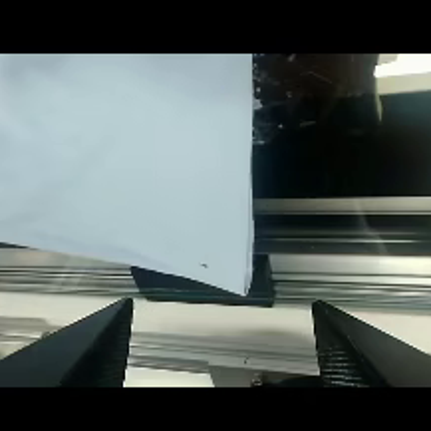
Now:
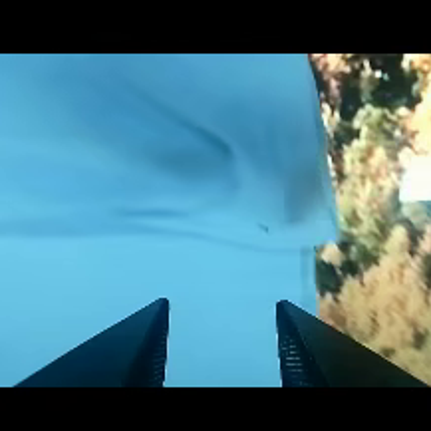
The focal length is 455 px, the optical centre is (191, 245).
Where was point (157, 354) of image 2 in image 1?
on the gripper
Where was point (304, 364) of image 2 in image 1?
on the gripper
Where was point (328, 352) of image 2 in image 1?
on the gripper
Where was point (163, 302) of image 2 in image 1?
on the gripper
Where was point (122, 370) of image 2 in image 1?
on the gripper
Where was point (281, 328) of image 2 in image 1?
on the gripper
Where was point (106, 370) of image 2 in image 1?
on the gripper
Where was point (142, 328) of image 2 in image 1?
on the gripper
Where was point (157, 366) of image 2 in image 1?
on the gripper
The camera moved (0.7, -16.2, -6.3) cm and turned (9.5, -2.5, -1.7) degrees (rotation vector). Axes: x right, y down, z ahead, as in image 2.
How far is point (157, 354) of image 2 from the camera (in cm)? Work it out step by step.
In image 1: it moves with the camera, so can't triangulate
Depth by eye ≈ 15.0 cm
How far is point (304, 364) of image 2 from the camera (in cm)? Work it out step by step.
In image 1: it moves with the camera, so can't triangulate
Depth by eye ≈ 13.9 cm
